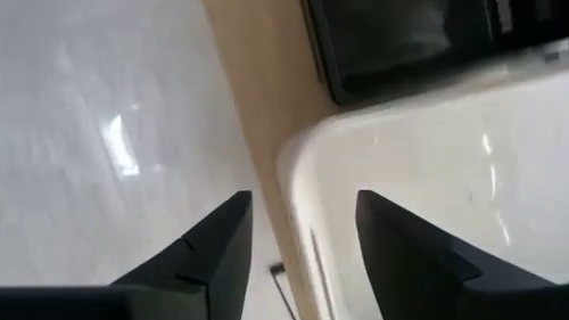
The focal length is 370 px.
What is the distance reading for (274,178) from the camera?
0.24 metres

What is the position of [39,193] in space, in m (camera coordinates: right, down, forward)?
(-0.233, 0.031, 0.346)

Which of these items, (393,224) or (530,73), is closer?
(393,224)

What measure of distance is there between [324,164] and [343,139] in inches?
0.79

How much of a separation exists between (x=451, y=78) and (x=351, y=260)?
0.14 meters

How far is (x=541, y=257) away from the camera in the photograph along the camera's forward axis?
264 millimetres

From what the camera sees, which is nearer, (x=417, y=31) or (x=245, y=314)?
(x=417, y=31)

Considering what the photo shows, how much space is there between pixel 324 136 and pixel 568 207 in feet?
0.58

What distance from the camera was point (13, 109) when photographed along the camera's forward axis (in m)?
0.34

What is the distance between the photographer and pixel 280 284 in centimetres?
40.9

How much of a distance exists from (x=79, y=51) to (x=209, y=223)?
33.9 cm

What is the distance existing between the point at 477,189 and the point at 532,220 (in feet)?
0.15

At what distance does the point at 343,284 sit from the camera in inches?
10.00

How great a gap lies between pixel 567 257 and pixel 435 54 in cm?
17.0

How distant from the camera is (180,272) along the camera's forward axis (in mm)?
61

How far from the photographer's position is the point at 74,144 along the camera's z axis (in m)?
0.35

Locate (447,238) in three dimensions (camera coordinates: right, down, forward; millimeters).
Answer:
(33, 16, 76)

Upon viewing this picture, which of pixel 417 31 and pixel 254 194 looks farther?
pixel 254 194

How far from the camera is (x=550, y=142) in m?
0.25

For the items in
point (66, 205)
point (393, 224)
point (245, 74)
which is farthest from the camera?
point (66, 205)

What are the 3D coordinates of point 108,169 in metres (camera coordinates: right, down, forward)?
(-0.172, 0.009, 0.359)

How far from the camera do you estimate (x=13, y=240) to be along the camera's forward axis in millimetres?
344

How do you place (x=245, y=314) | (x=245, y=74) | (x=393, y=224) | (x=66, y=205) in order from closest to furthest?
(x=393, y=224), (x=245, y=74), (x=66, y=205), (x=245, y=314)
